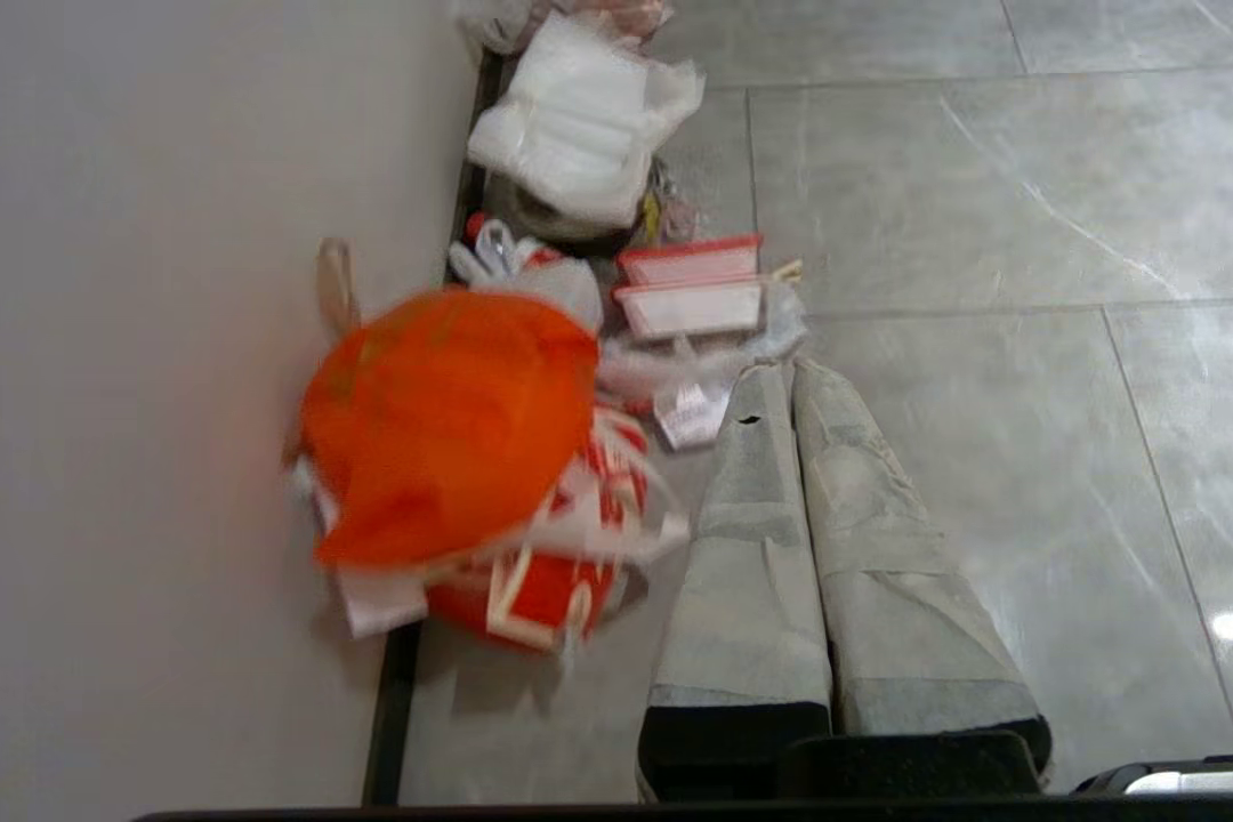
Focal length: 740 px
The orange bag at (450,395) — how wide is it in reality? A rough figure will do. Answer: 20cm
